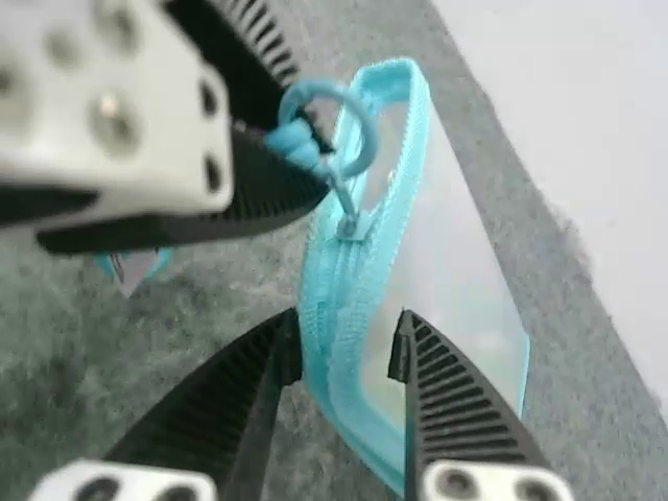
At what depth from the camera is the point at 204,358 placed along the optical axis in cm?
20.5

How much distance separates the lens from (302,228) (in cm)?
26.3

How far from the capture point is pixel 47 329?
0.589 ft

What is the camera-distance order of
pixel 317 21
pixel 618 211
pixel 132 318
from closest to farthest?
pixel 132 318, pixel 317 21, pixel 618 211

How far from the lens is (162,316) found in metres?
0.203

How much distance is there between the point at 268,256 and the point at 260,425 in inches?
6.00

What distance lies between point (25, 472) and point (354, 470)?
0.431 ft

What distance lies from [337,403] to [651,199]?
16.31 inches

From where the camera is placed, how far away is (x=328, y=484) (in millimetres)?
210

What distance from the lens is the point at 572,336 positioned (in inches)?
14.40

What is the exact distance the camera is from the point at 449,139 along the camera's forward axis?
15.22 inches

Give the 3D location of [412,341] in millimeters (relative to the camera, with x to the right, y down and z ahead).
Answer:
(17, 23, 117)

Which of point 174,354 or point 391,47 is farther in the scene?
point 391,47

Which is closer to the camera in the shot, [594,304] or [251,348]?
[251,348]

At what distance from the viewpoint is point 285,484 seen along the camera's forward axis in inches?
7.90

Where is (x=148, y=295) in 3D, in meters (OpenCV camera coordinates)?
(-0.084, 0.019, 0.204)

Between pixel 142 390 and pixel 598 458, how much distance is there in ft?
0.980

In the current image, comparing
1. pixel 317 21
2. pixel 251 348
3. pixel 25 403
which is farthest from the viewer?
pixel 317 21

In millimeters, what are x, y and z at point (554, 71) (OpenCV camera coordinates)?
(210, -178, 469)

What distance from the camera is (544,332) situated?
34.7 cm

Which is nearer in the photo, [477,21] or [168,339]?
[168,339]

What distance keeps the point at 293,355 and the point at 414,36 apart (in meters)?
0.380

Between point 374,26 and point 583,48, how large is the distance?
0.730 feet
